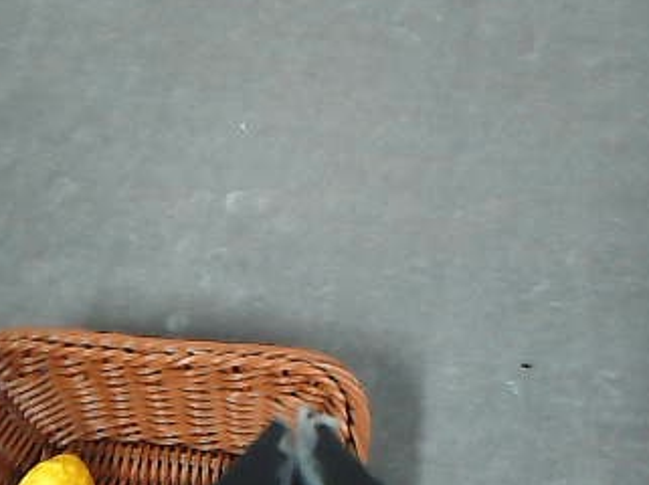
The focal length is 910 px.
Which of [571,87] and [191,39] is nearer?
[571,87]

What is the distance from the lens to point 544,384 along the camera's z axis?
0.45 m

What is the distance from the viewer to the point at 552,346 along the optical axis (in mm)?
460

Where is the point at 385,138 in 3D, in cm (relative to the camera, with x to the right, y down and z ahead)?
(3.6, -6.2, 54.1)

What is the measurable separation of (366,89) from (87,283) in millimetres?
205

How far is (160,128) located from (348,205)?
13.0 centimetres

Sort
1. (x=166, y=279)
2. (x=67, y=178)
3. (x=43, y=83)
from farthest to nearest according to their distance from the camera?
(x=43, y=83)
(x=67, y=178)
(x=166, y=279)

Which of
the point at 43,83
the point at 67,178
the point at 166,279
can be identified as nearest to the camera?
the point at 166,279

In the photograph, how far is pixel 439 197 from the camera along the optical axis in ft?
1.69

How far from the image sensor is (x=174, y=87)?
574mm

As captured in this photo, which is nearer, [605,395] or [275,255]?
[605,395]

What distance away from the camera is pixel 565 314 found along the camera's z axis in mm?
469

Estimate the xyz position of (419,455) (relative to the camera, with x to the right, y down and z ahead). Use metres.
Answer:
(0.045, 0.102, 0.434)

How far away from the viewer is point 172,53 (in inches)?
23.24

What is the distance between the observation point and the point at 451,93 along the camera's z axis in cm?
55.5

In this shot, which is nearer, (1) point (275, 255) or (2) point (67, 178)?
(1) point (275, 255)

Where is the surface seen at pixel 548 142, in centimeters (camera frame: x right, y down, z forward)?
(12.9, -5.8, 52.9)

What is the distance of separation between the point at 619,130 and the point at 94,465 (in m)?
0.34

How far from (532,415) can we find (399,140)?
0.18 m

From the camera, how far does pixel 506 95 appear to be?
1.807 ft

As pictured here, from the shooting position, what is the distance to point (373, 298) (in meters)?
0.48

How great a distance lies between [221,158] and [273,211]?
0.167 ft

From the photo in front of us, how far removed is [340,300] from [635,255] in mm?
157
